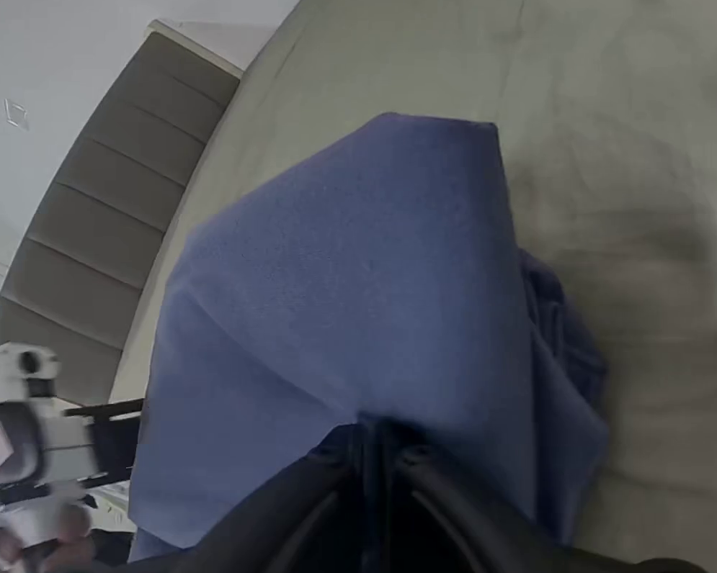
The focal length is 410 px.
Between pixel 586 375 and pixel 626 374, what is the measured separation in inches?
0.45

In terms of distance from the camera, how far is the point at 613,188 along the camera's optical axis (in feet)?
0.340

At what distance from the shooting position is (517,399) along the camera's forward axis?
0.283 ft

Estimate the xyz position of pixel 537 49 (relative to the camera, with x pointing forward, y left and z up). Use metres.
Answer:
(0.147, -0.078, 0.102)

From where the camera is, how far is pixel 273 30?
1.094m

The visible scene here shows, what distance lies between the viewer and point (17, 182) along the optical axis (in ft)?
7.527

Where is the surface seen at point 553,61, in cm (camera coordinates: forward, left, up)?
(13.7, -7.9, 9.1)

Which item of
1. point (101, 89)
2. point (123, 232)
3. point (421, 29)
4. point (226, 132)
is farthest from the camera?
point (101, 89)

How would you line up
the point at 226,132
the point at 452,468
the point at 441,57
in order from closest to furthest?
the point at 452,468
the point at 441,57
the point at 226,132

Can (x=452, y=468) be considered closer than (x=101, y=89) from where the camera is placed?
Yes

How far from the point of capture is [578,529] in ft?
0.285

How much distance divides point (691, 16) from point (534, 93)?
0.071 metres

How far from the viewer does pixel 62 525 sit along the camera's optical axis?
0.609 feet

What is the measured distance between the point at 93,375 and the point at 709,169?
1065 mm

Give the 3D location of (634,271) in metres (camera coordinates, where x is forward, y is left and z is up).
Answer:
(0.094, -0.074, 0.003)

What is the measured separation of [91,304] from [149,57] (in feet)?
2.545

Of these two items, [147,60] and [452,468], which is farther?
[147,60]

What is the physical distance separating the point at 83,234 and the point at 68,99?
3.780 feet

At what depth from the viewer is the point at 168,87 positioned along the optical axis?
1.063 metres

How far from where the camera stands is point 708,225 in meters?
0.077

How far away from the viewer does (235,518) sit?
0.223ft

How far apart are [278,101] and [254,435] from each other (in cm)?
47.1

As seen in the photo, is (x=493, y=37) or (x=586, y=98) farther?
(x=493, y=37)
